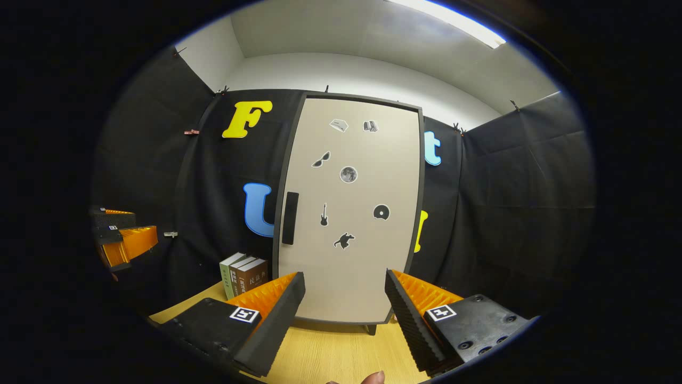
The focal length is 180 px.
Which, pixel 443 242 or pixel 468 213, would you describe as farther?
pixel 443 242

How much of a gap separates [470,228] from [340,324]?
0.851 metres

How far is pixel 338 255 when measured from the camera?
429 millimetres

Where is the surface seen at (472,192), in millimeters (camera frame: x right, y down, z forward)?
(764, -24, 794)

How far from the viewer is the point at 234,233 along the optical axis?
0.798m

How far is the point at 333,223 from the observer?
1.421 ft

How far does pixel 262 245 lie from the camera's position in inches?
32.35

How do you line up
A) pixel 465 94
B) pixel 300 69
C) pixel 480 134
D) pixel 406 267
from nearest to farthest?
1. pixel 406 267
2. pixel 480 134
3. pixel 300 69
4. pixel 465 94

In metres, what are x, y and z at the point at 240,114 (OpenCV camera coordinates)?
(-0.621, -0.561, 0.791)

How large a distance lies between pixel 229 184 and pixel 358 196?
73.2 cm

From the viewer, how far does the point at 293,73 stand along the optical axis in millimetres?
942

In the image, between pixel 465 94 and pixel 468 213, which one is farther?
pixel 465 94

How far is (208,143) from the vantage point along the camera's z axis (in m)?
0.742

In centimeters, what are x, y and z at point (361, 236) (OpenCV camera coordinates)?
(5.0, 11.9, 42.9)

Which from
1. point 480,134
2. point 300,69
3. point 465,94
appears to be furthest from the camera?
point 465,94

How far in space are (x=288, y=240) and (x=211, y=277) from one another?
892 mm

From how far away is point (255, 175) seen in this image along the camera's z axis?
78.8 cm

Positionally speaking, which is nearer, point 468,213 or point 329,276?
point 329,276

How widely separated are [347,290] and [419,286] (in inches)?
15.48

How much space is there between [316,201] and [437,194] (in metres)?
0.915

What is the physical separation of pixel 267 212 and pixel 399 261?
65.0 centimetres

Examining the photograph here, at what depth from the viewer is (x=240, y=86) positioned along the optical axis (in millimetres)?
781

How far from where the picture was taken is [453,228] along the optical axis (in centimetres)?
91.8
